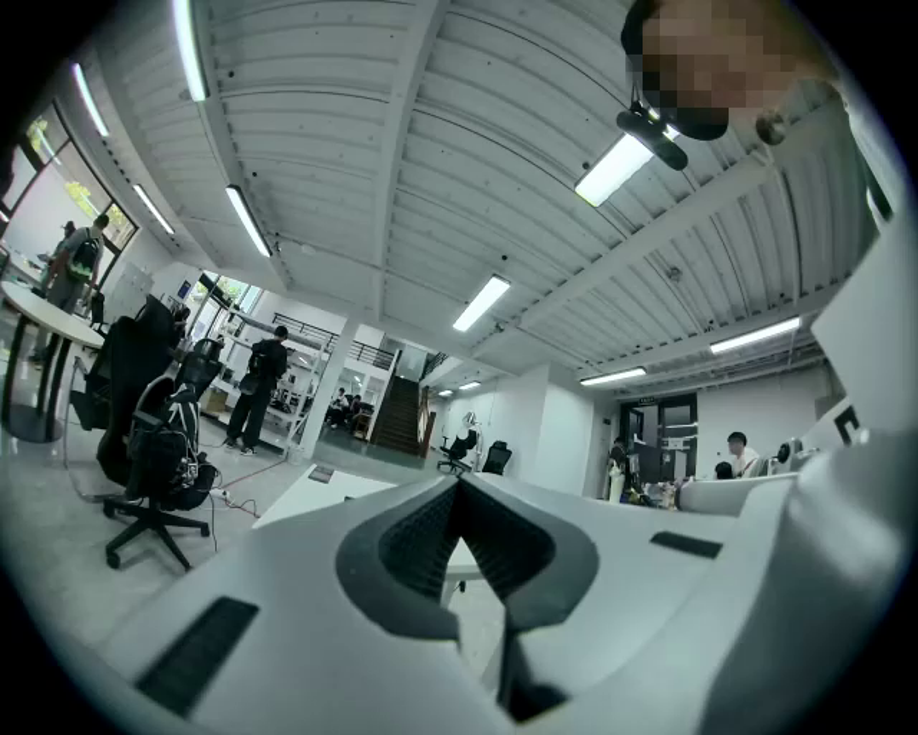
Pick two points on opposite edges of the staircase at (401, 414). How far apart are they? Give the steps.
Physical size ≈ 98.4 cm
Edge pixels: (381, 409), (418, 419)
Size in the image = sqrt((418 - 381)^2 + (419 - 409)^2) = 38 px
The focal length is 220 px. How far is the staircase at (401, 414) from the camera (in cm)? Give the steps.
Distance from the camera = focal length * physical size / size in the image = 220 * 98.4 / 38 = 569.7 cm
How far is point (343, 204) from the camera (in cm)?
183.9
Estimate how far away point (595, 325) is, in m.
2.858
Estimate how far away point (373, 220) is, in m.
2.022
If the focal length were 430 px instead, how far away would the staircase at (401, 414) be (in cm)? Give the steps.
Distance from the camera = focal length * physical size / size in the image = 430 * 98.4 / 38 = 1113.5 cm
